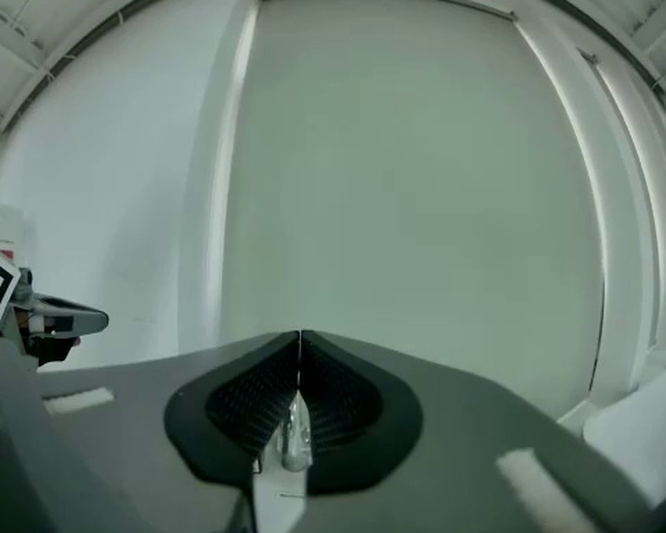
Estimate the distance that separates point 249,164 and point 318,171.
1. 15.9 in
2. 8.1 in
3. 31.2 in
2. 8.1 in
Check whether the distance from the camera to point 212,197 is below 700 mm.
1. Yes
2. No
1. Yes
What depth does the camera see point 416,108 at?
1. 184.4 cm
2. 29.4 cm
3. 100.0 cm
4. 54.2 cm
4. 54.2 cm
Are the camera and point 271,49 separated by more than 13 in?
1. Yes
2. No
1. Yes
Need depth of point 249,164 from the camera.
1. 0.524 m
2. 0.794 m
1. 0.524 m
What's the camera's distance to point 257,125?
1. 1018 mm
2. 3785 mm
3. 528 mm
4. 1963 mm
3. 528 mm
